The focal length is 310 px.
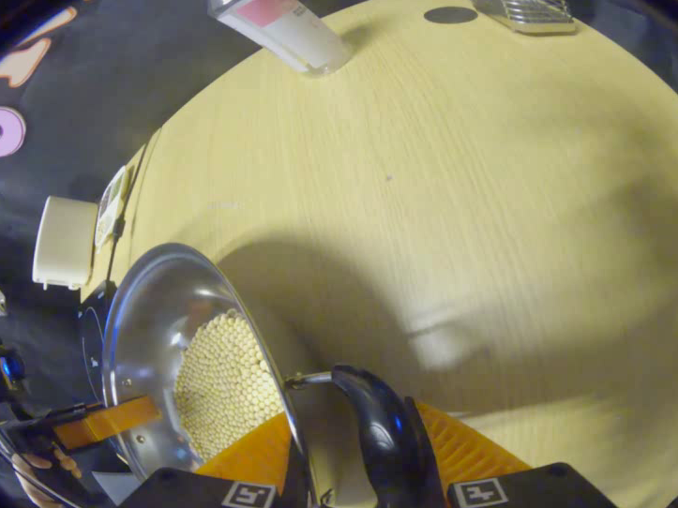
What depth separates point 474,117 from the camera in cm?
17.5

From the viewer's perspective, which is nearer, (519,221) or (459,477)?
(459,477)

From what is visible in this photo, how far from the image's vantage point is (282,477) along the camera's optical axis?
0.233 feet

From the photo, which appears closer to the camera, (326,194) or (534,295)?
(534,295)

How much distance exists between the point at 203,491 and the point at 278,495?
0.87 inches

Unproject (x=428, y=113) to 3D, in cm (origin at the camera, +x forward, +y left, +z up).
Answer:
(19.3, -6.2, 11.9)

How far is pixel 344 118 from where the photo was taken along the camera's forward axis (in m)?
0.232

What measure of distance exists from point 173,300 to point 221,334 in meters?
0.054

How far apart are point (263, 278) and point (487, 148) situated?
0.642 feet

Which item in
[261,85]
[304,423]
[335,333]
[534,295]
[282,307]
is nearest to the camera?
[304,423]

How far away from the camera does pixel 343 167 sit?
21.8 centimetres

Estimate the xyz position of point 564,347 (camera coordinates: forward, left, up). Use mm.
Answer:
(120, -119, -53)

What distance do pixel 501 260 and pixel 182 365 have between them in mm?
292

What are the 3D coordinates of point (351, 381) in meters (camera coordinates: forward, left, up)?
(0.112, -0.004, -0.058)

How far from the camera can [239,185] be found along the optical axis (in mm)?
279

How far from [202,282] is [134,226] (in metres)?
0.328

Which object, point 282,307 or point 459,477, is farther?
point 282,307

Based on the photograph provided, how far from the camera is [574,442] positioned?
3.80 inches

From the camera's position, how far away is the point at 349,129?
22.5cm

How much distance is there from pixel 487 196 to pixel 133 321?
0.310m

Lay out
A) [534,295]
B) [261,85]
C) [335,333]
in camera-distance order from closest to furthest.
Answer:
[534,295], [335,333], [261,85]

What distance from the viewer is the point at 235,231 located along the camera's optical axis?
26.6 centimetres

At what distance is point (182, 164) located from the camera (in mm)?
367
